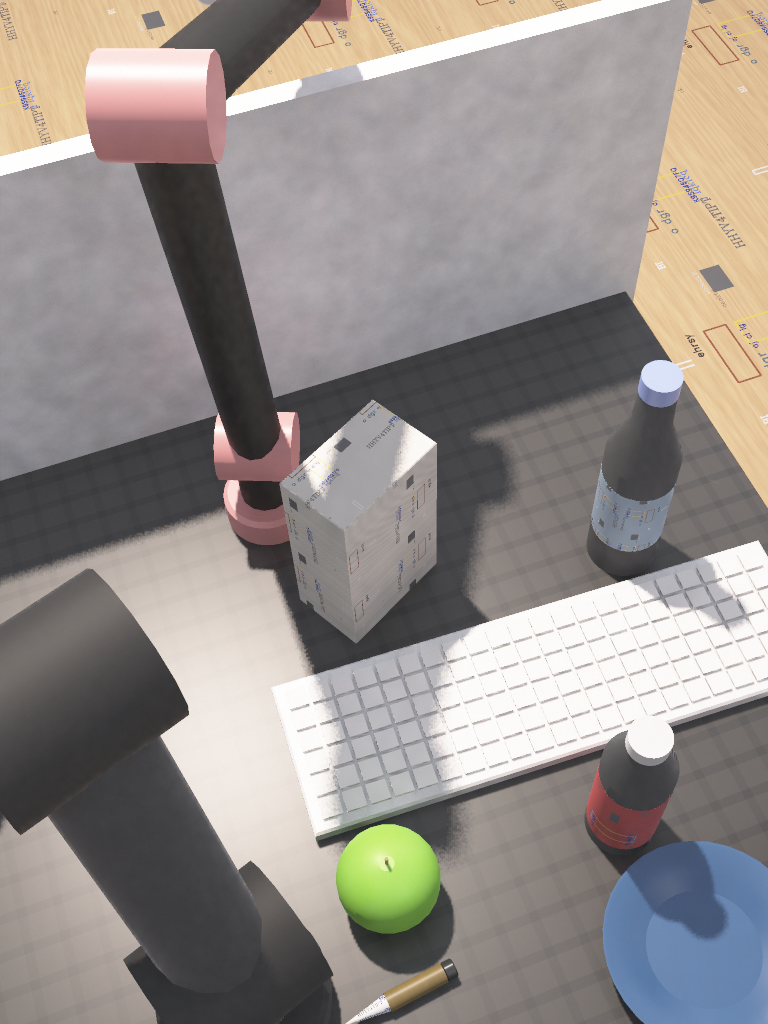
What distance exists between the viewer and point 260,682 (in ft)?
3.33

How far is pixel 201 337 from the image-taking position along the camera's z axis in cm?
83.7

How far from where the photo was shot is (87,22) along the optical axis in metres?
2.80

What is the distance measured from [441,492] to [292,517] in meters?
0.21

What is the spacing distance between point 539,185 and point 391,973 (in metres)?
0.66

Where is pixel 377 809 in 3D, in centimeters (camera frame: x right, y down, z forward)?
(-0.5, 22.6, 93.9)

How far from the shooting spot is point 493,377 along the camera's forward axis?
46.70 inches

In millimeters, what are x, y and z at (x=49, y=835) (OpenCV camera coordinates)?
(-257, 249, 951)

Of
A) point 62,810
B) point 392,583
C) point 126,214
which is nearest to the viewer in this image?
point 62,810

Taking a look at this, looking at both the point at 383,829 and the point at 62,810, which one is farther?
the point at 383,829

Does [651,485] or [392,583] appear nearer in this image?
[651,485]

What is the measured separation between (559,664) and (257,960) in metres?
0.36

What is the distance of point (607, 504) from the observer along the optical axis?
3.252ft

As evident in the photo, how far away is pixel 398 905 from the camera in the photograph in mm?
854

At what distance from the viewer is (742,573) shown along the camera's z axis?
1.04 metres

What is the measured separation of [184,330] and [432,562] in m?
0.29

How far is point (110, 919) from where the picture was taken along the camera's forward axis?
91.4cm
